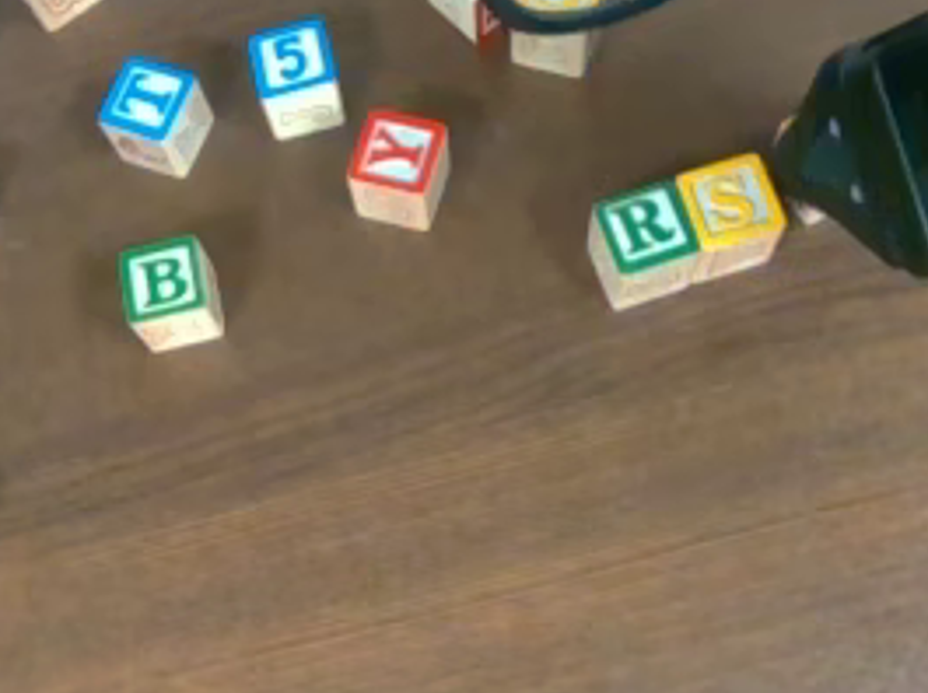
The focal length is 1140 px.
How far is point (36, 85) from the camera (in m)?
0.484
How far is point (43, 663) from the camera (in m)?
0.418
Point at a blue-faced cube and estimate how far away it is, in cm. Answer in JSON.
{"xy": [292, 50], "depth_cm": 43.5}
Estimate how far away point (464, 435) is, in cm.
41.9
